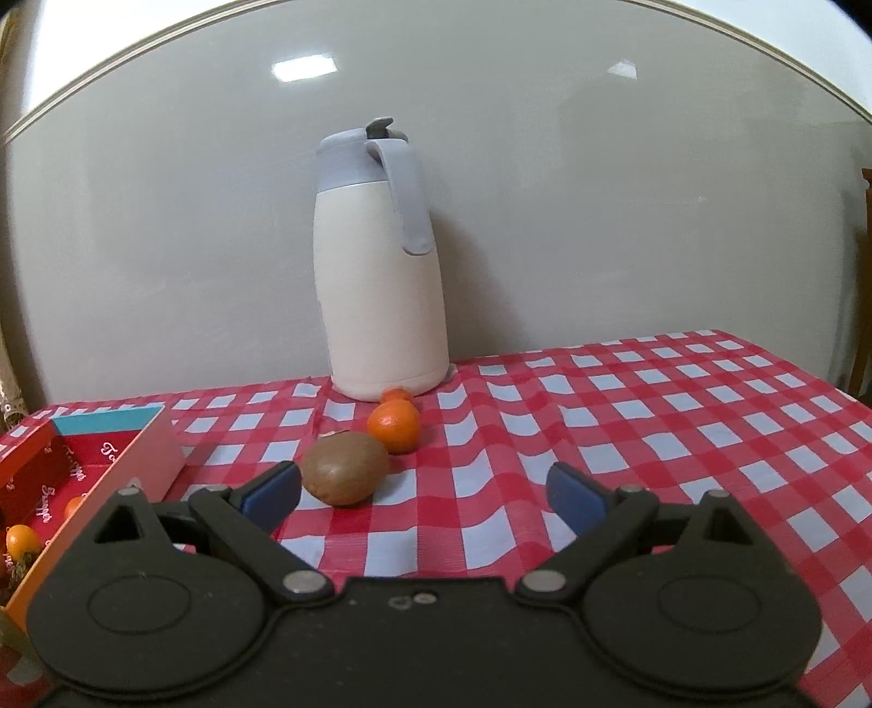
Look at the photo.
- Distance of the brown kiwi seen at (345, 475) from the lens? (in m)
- Seen from the camera, the brown kiwi seen at (345, 475) lies at a depth of 0.242 m.
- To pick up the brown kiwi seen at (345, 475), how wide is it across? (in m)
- Side to side, the width of the brown kiwi seen at (345, 475) is about 0.050 m.
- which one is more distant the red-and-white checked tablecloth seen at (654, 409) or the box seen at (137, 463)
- Looking at the red-and-white checked tablecloth seen at (654, 409) and the box seen at (137, 463), the one further back is the red-and-white checked tablecloth.
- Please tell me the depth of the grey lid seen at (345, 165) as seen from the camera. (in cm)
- The grey lid seen at (345, 165) is at a depth of 33.3 cm.
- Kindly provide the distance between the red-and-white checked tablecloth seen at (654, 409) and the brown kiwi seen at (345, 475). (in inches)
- The 3D distance between the red-and-white checked tablecloth seen at (654, 409) and the brown kiwi seen at (345, 475) comes to 10.6 in.
